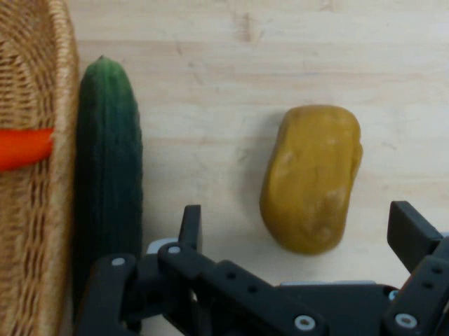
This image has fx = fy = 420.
will need to grip the yellow-brown potato, how wide is it
[inches]
Roughly 1.8 in.
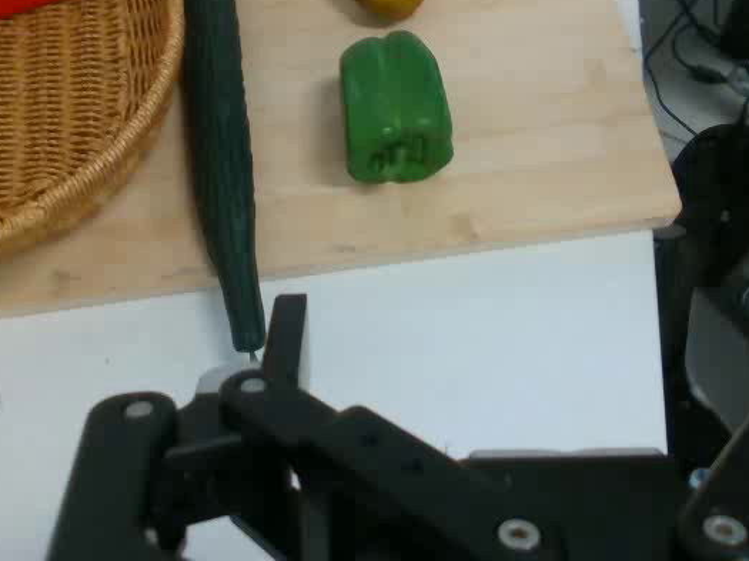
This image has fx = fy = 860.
will need to grip the pepper, how wide is it
[inches]
Roughly 2.3 in.
